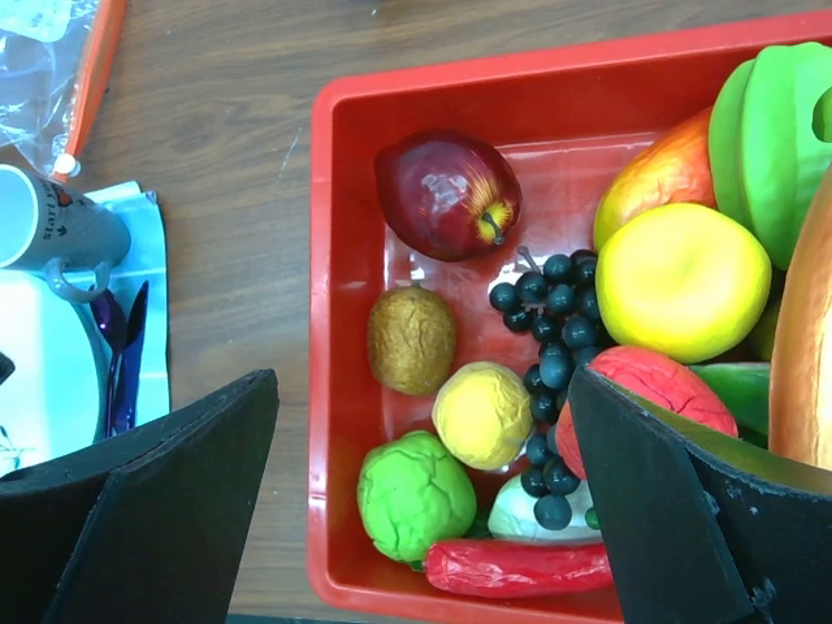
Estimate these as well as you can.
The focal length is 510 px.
**How wide is the dark red apple near (449, 195), for grasping purposes in cm?**
7.8 cm.

**I'm trying to tell which is farther from the camera, the green ball near (416, 494) or the yellow fruit near (683, 280).**
The green ball.

**Length of the straight line joining the red chili near (520, 568) and the dark red apple near (449, 195) in cm?**
18.8 cm.

**Which would the camera see as farther away: the grey cup near (52, 234) or the red chili near (520, 568)?**
The grey cup.

